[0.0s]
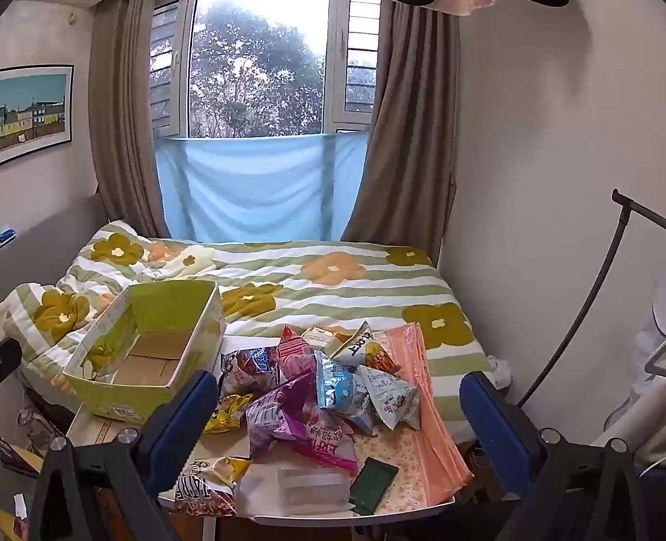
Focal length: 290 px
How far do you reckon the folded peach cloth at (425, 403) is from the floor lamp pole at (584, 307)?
392 millimeters

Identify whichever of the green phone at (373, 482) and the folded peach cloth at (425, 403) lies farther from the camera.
the folded peach cloth

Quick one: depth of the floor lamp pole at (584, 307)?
413 millimeters

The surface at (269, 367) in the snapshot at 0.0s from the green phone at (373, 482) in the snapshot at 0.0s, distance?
256 millimeters

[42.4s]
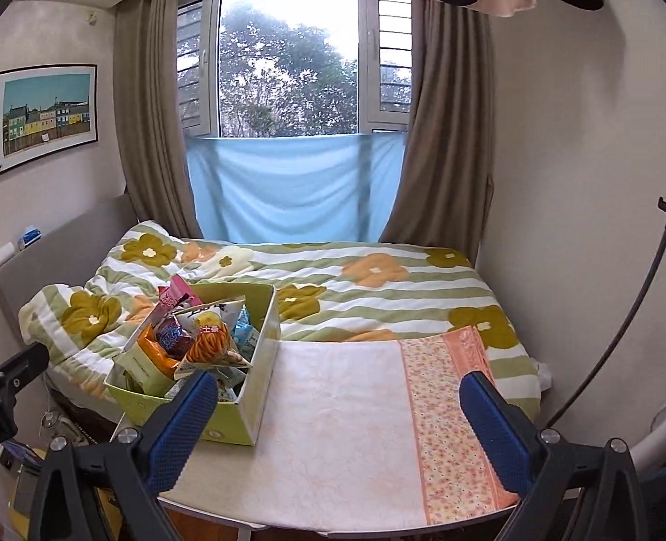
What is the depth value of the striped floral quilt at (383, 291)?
1096 millimeters

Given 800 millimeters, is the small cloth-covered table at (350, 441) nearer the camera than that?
yes

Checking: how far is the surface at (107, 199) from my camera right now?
1268 millimeters

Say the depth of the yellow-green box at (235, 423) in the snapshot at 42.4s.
334 millimeters

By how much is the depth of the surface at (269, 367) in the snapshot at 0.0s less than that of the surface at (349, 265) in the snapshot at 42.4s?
806 millimeters

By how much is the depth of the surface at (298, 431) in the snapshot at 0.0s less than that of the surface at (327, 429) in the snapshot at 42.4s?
62 millimeters

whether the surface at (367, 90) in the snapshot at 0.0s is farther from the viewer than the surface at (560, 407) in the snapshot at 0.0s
yes

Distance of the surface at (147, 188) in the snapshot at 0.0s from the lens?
1407 millimeters

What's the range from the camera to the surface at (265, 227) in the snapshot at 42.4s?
1729 millimeters

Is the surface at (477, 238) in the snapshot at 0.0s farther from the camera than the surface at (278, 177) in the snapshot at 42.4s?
no

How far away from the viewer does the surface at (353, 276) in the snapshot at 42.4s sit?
1201 millimeters

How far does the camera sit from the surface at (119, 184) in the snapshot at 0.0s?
1305 millimeters

